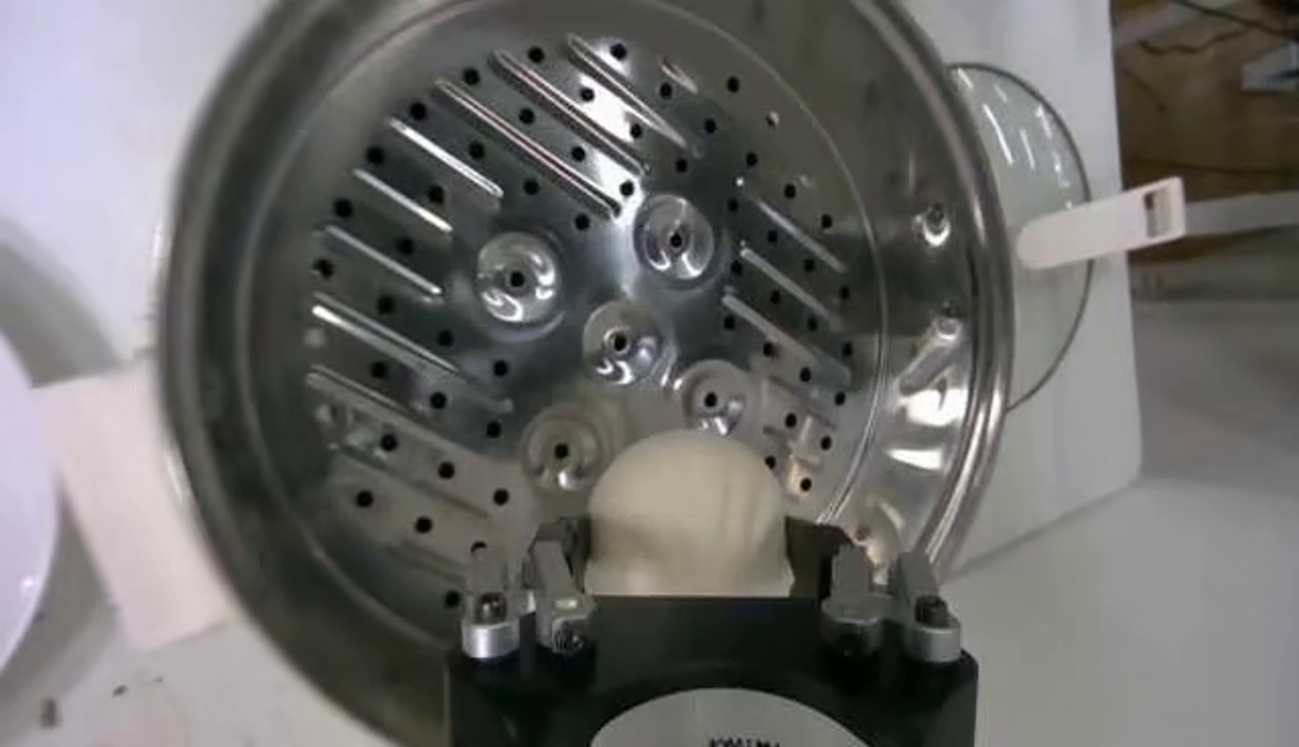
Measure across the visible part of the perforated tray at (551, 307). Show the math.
Actual size: about 29.2 cm
Opposite edges: (165, 370), (1007, 370)
Size in the image = 1007 - 165 = 842 px
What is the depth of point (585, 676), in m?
0.139
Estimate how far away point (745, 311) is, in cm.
31.0
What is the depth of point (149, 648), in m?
0.191
